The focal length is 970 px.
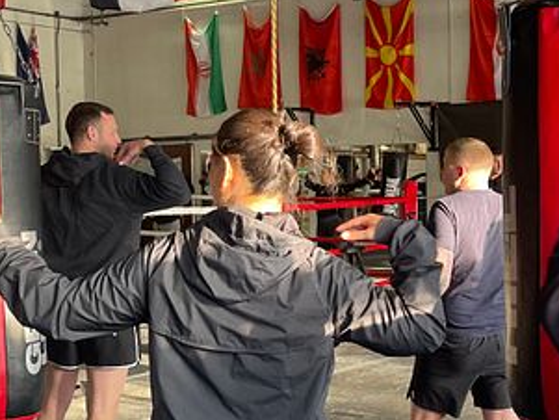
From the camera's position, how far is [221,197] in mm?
1974

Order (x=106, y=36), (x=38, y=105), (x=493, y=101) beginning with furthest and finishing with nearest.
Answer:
1. (x=106, y=36)
2. (x=493, y=101)
3. (x=38, y=105)

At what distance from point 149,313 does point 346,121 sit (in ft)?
38.0

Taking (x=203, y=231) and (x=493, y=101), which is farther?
(x=493, y=101)

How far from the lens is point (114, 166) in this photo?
11.7ft

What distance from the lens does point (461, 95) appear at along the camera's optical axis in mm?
12195

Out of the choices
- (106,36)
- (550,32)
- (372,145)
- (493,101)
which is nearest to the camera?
(550,32)

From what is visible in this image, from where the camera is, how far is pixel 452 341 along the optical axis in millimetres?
3430

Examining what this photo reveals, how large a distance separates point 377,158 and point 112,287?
37.5 feet

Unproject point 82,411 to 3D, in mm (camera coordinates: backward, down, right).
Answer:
(-5811, 1142, -1109)

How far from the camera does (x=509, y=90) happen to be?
1.94 meters

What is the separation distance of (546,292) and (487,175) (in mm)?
2199

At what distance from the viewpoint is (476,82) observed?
38.5 feet

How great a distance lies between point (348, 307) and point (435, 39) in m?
11.0

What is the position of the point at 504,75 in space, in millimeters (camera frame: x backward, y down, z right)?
(-1978, -280, 468)

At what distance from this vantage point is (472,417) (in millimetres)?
5372

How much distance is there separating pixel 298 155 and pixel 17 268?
60 centimetres

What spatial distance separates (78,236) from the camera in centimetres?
358

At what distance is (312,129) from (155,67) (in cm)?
1363

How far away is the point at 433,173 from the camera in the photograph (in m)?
10.8

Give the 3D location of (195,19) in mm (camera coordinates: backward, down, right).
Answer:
(-14852, -2901, -1263)

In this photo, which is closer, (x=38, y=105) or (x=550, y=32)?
(x=550, y=32)

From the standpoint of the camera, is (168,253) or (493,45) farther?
(493,45)
